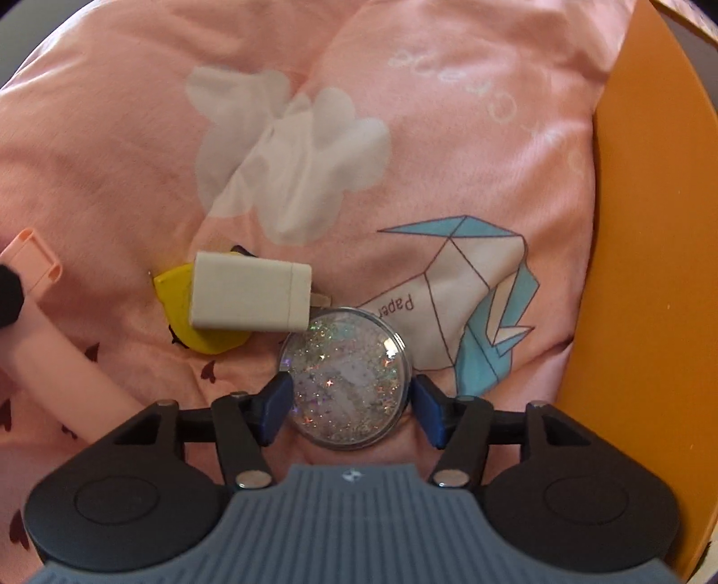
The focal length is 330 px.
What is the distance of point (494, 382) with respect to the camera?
13.7cm

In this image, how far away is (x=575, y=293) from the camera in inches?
5.47

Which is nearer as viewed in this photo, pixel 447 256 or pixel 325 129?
pixel 447 256

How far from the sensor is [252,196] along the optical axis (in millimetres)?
175

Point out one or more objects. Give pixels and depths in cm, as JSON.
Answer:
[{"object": "bed", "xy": [449, 157], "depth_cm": 14.2}, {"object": "white charger", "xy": [249, 297], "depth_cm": 13.7}, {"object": "glitter disc", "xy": [346, 378], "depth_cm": 13.4}]

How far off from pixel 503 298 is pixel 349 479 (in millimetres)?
115

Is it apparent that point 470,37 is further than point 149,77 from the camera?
Yes

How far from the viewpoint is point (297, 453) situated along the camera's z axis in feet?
0.455

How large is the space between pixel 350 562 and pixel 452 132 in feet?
0.540

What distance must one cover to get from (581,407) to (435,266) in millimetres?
89

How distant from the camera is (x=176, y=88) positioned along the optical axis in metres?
0.141

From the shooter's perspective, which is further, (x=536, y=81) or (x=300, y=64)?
(x=300, y=64)

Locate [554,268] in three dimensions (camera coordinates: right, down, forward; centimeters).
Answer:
(9.6, -1.6, 14.1)

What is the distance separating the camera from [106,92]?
0.109 m

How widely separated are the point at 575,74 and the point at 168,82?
0.850 ft

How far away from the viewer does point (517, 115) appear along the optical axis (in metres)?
0.140

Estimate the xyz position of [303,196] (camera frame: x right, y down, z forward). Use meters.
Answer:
(-0.025, -0.052, 0.163)

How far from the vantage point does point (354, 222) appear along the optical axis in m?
0.154
